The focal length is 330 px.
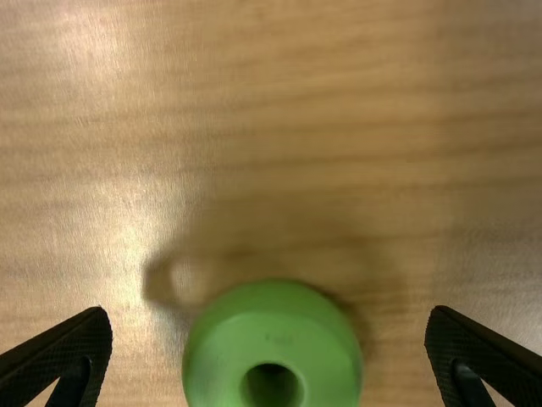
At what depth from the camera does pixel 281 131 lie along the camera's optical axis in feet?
0.32

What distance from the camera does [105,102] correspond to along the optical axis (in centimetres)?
9.9

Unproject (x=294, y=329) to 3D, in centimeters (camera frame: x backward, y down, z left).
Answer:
(-8.7, 3.3, -0.8)

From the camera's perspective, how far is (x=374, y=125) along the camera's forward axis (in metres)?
0.10

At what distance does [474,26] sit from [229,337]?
107 millimetres

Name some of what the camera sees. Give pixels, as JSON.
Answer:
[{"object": "light green ring", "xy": [292, 326]}]

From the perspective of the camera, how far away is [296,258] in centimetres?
10.4

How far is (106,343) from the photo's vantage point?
0.09 metres

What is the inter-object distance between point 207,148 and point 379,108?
52 mm

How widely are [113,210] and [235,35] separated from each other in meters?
0.07

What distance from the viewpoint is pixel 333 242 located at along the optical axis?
0.10 m

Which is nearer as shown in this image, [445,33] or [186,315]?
[445,33]

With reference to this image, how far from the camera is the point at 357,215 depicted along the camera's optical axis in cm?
10.0

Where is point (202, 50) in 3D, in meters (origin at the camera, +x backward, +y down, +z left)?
(-0.095, -0.045, 0.018)

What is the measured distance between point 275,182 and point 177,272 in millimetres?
44

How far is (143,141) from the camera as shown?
10.1 cm
